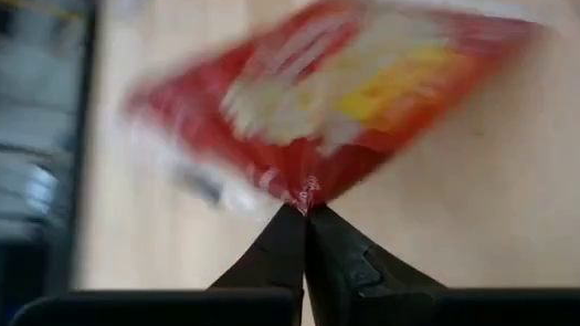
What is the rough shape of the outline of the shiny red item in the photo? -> Roughly a slanted diamond
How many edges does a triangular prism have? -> Nine edges
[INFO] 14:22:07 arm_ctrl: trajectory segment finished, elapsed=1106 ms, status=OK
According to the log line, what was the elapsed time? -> 1106 ms
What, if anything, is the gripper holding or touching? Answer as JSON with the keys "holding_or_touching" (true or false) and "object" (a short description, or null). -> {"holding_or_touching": true, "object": "red plastic bag or packet with yellow and cream markings"}
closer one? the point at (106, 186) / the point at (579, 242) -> The point at (579, 242)
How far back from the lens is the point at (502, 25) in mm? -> 168 mm
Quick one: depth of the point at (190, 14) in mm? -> 341 mm
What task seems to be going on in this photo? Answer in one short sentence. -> The gripper seems to be picking up or moving a packet by its corner.
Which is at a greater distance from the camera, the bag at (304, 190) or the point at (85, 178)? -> The point at (85, 178)
